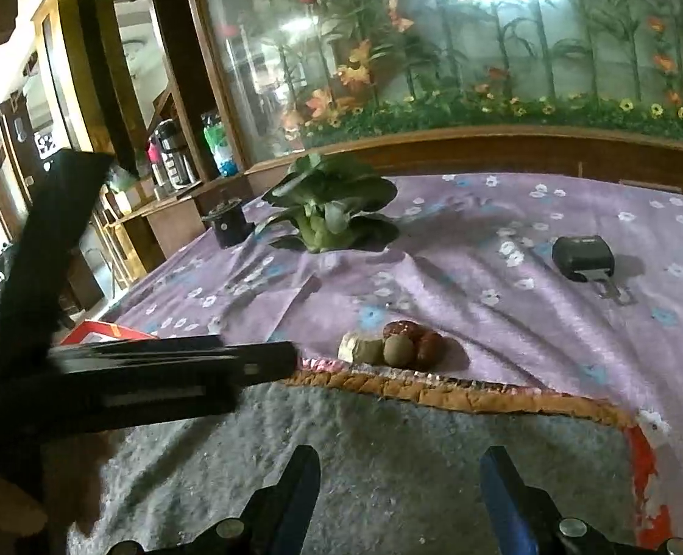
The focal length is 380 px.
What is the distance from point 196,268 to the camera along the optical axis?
1.855 ft

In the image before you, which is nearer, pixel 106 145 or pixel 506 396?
pixel 506 396

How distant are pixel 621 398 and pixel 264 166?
151.9 cm

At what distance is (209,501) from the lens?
18.8 centimetres

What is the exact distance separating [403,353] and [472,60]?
1221 mm

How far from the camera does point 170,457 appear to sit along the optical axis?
0.225 m

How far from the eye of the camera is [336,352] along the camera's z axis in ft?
0.900

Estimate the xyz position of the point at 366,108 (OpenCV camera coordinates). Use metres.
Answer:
(0.071, -0.634, 1.301)

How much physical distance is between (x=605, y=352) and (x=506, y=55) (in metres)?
1.204

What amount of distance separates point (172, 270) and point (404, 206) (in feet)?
1.264

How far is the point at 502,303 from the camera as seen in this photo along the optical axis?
28.2cm

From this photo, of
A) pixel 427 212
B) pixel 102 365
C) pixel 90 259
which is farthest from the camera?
pixel 90 259

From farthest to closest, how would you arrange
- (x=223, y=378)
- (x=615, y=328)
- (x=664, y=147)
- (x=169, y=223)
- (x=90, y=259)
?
1. (x=90, y=259)
2. (x=169, y=223)
3. (x=664, y=147)
4. (x=615, y=328)
5. (x=223, y=378)

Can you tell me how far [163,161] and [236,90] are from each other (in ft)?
2.028

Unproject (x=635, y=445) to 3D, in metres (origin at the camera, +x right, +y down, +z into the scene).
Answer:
(0.144, 0.076, 0.129)

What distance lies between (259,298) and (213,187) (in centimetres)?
132.3

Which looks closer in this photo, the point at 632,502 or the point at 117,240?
the point at 632,502

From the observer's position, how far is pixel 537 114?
1.038m

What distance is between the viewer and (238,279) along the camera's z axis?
468 mm

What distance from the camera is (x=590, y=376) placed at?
0.190m

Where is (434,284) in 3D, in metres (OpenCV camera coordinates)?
(0.078, 0.005, 0.314)

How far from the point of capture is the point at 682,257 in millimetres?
265

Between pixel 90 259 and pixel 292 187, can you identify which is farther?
pixel 90 259
